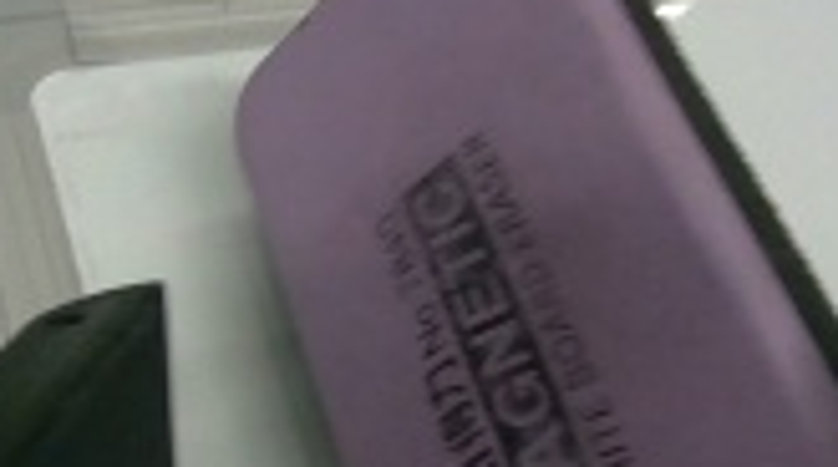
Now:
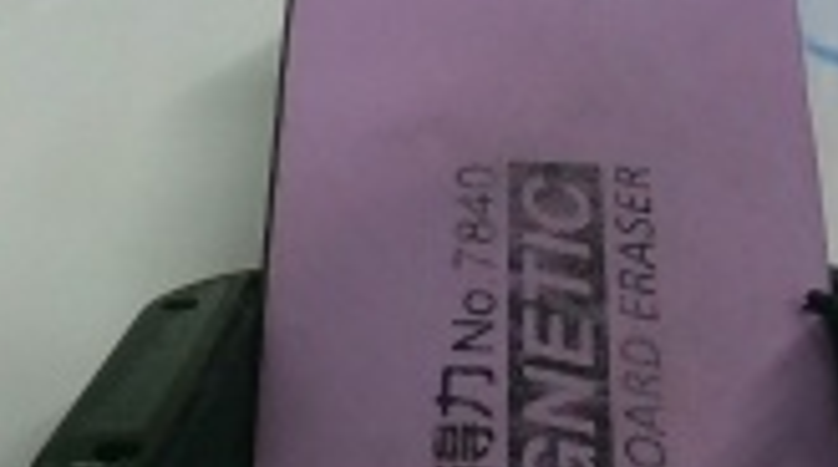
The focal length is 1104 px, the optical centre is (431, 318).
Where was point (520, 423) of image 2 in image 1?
moved
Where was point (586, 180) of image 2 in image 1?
moved
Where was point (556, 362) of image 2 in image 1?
moved
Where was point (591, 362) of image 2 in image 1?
moved
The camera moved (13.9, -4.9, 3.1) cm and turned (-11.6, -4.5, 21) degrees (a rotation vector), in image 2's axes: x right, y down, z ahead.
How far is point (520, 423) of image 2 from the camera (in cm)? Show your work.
In image 1: it moved, so can't triangulate
Estimated depth ≈ 8.2 cm
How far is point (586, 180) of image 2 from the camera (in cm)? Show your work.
In image 1: it moved, so can't triangulate
Estimated depth ≈ 9.0 cm
